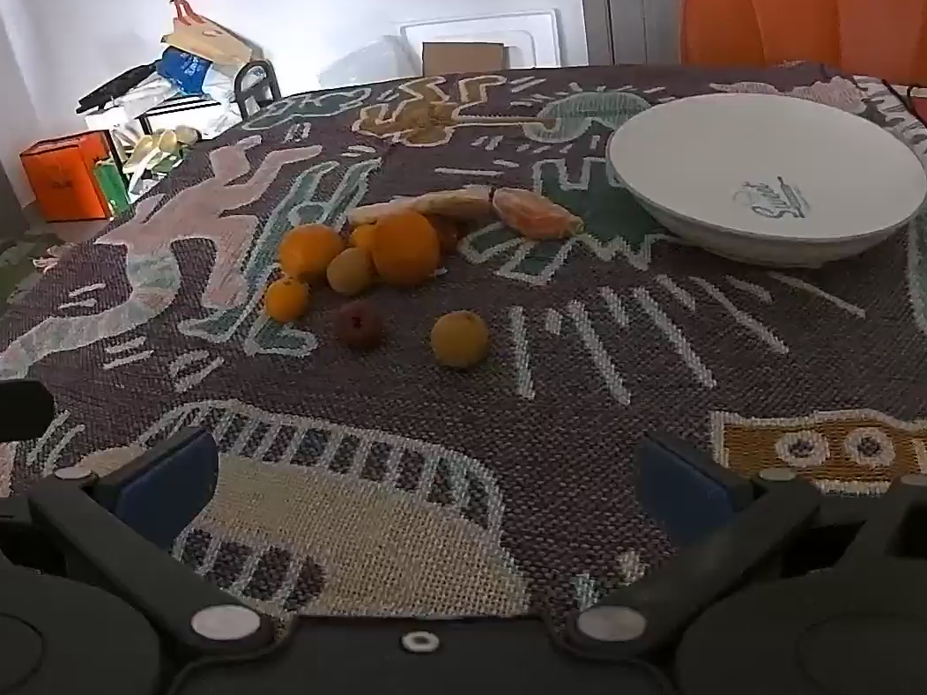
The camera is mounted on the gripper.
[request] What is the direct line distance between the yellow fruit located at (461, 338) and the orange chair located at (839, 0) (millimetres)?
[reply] roughly 808 mm
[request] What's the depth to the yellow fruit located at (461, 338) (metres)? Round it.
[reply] roughly 0.31 m
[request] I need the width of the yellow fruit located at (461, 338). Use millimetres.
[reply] roughly 28 mm
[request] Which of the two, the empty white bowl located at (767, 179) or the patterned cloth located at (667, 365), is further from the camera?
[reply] the empty white bowl
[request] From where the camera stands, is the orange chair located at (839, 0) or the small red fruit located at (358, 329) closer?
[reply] the small red fruit
